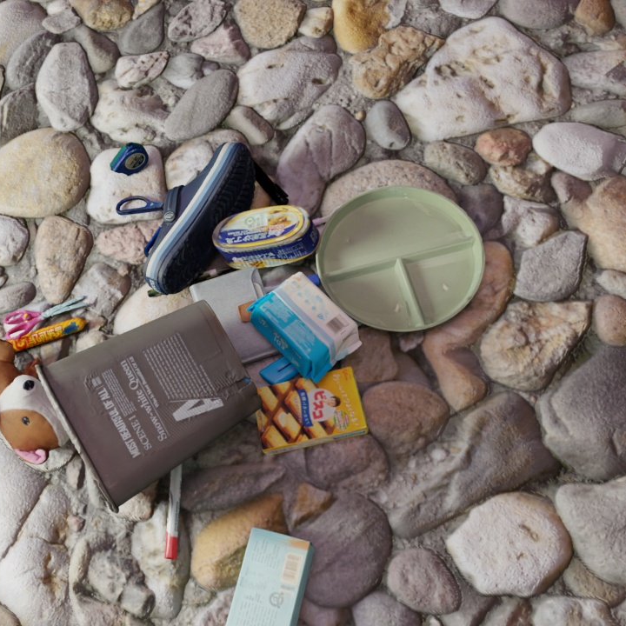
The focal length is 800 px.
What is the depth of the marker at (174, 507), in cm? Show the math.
Edges: (176, 467), (170, 560)
Physical size across the view ≈ 12.2 cm
Size in the image = √((176 - 170)² + (560 - 467)²) = 93 px
Distance from the camera = focal length × physical size / size in the image = 800 × 12.2 / 93 = 104.9 cm
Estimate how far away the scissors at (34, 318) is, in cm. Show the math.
Edges: (3, 336), (87, 297)
Physical size across the view ≈ 13.9 cm
Size in the image = √((87 - 3)² + (336 - 297)²) = 93 px
Distance from the camera = focal length × physical size / size in the image = 800 × 13.9 / 93 = 119.6 cm
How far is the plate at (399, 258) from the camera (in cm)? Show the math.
Edges: (315, 258), (484, 258)
Physical size across the view ≈ 23.6 cm
Size in the image = 484 - 315 = 169 px
Distance from the camera = focal length × physical size / size in the image = 800 × 23.6 / 169 = 111.7 cm
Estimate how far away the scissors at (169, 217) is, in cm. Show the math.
Edges: (191, 193), (144, 255)
Physical size across the view ≈ 12.1 cm
Size in the image = √((191 - 144)² + (255 - 193)²) = 78 px
Distance from the camera = focal length × physical size / size in the image = 800 × 12.1 / 78 = 124.1 cm
